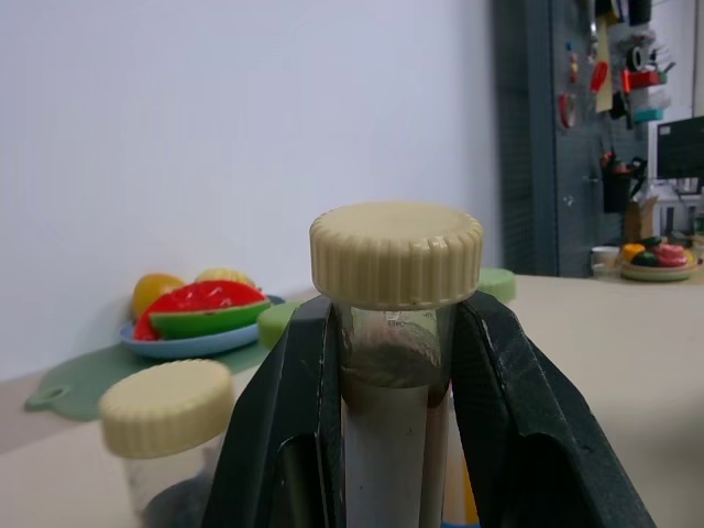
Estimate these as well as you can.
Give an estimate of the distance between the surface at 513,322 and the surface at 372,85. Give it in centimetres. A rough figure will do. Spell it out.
Eighty-six centimetres.

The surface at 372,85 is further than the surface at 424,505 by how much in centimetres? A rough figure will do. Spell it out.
Seventy-six centimetres.

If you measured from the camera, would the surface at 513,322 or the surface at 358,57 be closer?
The surface at 513,322.

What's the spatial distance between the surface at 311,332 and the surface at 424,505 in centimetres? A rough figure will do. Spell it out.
Five centimetres.

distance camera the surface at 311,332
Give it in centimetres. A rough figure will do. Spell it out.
Eight centimetres.

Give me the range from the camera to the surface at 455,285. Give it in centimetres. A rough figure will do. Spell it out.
Seven centimetres.

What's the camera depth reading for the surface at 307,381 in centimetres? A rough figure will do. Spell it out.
Seven centimetres.

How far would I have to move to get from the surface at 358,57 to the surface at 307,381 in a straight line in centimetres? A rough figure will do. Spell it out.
Eighty-seven centimetres.

